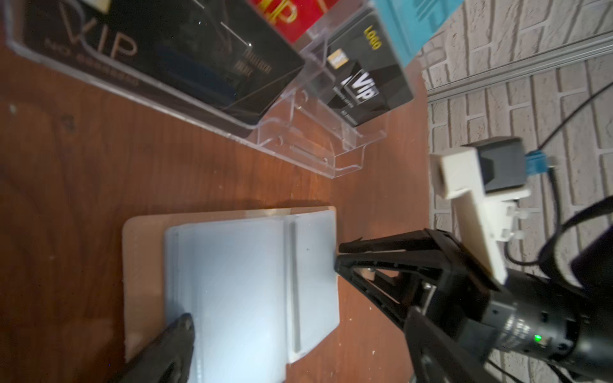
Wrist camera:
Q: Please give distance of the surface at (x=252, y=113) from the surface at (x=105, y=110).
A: 62 mm
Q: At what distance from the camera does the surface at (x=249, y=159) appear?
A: 138 mm
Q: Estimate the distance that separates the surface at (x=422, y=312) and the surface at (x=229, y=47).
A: 199 mm
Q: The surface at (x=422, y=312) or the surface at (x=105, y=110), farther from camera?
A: the surface at (x=422, y=312)
